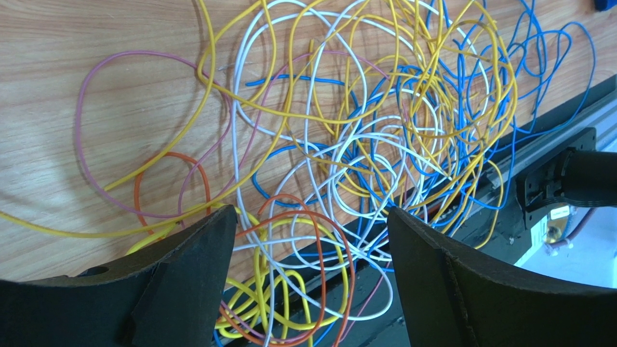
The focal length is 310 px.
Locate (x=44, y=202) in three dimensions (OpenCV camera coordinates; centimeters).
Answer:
(-11.2, 1.1, 12.9)

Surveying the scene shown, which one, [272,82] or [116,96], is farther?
[272,82]

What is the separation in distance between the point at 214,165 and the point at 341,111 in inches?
3.31

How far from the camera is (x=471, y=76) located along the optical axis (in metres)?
0.260

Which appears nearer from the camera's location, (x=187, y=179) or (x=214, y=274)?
(x=214, y=274)

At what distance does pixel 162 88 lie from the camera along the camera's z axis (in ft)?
0.482

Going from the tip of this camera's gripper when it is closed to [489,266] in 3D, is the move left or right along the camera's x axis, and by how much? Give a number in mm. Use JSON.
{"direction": "right", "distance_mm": 46}

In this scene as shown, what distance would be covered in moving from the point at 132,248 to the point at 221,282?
55mm

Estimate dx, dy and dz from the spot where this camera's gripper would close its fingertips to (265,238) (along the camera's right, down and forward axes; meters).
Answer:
(-0.026, 0.016, 0.027)

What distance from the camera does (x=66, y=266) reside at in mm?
136

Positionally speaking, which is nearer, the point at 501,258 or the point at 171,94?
the point at 171,94

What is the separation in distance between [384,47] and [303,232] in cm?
13.8

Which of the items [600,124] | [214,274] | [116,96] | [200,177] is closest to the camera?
[214,274]

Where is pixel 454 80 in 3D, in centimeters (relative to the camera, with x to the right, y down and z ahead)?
(11.9, -8.1, 26.3)

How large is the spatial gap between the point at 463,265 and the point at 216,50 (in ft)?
0.476

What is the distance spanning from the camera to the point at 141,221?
0.479 ft

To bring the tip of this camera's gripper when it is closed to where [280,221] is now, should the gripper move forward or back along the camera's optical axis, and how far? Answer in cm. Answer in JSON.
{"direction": "forward", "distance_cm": 3.5}

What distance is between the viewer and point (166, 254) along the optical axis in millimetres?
86

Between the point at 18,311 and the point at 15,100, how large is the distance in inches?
4.66

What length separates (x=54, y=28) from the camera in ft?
0.406

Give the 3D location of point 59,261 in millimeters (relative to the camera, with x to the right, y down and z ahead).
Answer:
(-111, 37, 135)

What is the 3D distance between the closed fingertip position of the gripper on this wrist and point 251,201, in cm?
4.5

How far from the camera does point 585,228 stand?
0.477m

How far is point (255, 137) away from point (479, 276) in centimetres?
13.2

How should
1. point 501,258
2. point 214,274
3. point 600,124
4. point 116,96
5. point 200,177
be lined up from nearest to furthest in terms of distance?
point 214,274, point 116,96, point 200,177, point 501,258, point 600,124

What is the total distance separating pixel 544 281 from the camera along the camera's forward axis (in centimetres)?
6.5

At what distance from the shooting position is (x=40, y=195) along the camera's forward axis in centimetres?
12.8
